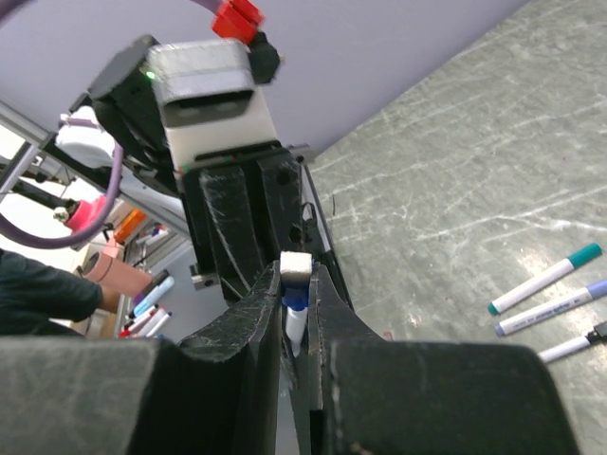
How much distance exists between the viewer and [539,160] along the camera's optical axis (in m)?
0.462

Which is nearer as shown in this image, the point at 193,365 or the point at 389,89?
the point at 193,365

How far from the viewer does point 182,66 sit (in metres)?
0.153

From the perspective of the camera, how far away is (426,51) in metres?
0.682

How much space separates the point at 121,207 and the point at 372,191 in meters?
0.747

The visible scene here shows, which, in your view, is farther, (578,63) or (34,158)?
(34,158)

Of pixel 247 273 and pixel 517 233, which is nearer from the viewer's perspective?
pixel 247 273

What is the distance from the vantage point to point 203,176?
0.186 m

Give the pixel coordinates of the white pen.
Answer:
[296,328]

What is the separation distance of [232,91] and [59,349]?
0.146m

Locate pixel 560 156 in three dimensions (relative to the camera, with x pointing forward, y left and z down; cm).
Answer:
(44.8, -30.3, -8.4)

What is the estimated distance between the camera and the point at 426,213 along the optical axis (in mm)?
521

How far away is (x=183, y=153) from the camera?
196 mm

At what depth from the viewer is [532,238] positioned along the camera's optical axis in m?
0.417

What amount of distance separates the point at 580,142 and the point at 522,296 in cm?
20.9

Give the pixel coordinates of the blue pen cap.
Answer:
(295, 300)

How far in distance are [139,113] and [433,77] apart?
0.583 meters

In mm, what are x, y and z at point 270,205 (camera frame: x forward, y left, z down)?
(200, 21, -11)

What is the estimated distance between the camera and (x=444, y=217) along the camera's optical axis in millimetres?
501
